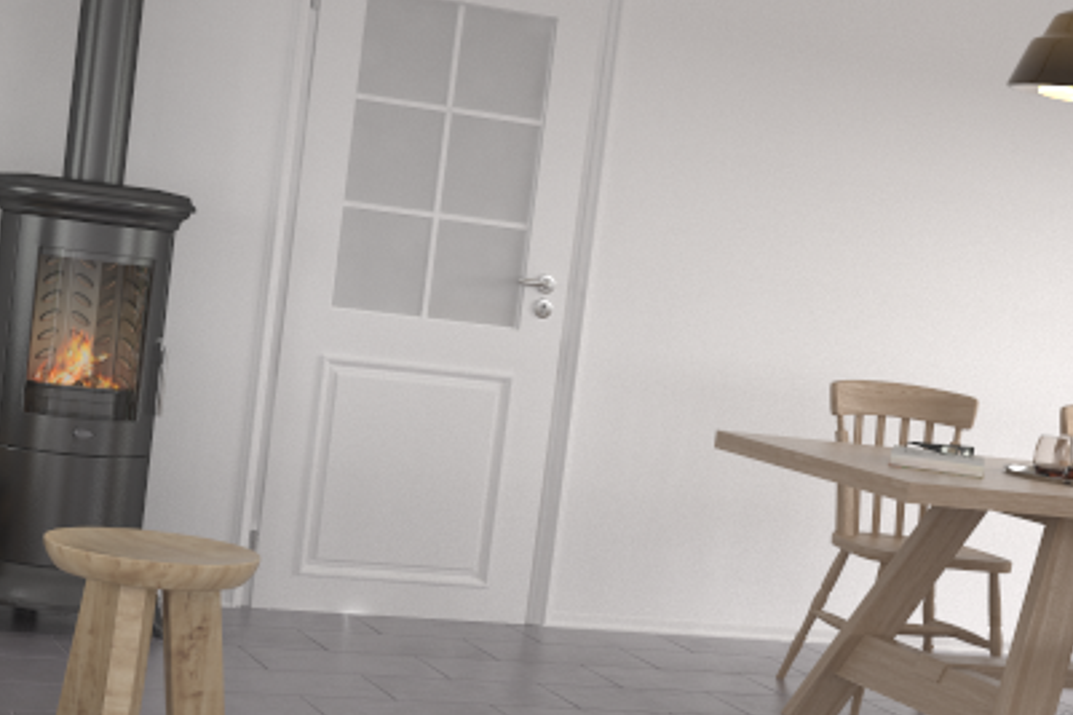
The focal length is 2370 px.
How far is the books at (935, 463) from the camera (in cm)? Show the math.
Edge pixels: (887, 451), (985, 465)
True size ≈ 24.5 cm
Apparent size = √((985 − 887)² + (465 − 451)²) = 99 px
Distance from the camera = focal length × true size / apparent size = 2370 × 24.5 / 99 = 586.5 cm
